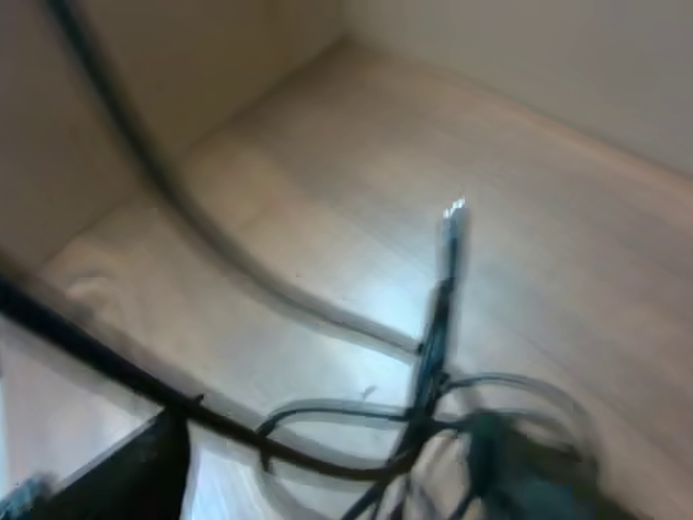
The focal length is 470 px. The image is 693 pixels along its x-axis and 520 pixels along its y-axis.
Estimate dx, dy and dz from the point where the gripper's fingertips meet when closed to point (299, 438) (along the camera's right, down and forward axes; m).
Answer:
(-0.044, 0.140, 0.364)

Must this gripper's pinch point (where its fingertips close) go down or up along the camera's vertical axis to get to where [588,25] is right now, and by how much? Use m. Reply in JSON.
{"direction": "up", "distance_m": 0.258}

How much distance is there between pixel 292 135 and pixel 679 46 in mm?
506

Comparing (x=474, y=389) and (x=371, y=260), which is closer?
(x=474, y=389)

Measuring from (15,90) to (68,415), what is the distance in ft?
1.467

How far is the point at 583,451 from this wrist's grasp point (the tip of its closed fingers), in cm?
35.7

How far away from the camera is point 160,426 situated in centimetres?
8.0

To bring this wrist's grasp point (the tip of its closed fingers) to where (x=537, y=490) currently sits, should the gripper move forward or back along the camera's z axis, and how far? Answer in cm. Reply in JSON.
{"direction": "back", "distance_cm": 3.0}

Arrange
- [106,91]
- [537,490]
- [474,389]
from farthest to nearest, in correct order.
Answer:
1. [106,91]
2. [474,389]
3. [537,490]

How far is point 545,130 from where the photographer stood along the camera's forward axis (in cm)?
57.1

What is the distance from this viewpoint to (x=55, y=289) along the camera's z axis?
734 mm

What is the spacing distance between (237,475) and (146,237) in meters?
0.419

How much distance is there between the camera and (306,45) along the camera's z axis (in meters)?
0.834

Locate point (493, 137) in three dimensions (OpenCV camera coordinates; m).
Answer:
(0.184, -0.154, 0.594)

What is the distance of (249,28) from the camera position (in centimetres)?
76.6

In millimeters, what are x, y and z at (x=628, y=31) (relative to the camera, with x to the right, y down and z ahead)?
(251, -204, 418)

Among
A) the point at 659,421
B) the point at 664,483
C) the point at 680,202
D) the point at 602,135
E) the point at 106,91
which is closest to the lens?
the point at 664,483

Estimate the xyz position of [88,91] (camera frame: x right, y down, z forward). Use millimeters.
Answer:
(-385, -251, 685)

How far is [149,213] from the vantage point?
761 mm

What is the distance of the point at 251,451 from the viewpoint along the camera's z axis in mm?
467

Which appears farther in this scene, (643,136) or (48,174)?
(48,174)

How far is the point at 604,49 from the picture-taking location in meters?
0.452

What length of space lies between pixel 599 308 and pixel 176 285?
0.512m

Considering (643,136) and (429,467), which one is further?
(643,136)

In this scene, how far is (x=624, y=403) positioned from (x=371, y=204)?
13.68 inches

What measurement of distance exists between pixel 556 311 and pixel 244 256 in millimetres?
386

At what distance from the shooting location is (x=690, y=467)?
1.133 ft
